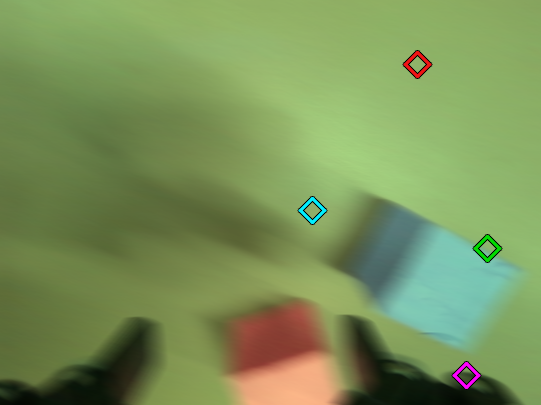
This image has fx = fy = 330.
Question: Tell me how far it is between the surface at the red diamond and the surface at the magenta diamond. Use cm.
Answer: Roughly 18.5 centimetres.

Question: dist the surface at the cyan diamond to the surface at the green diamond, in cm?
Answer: My estimate is 13.7 centimetres.

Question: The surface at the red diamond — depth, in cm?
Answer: 21.0 centimetres from the camera.

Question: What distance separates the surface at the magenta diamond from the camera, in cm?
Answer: Roughly 9.9 centimetres.

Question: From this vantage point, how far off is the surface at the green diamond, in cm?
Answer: The depth is 24.3 centimetres.

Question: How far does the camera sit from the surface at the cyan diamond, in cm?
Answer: Estimated at 22.8 centimetres.

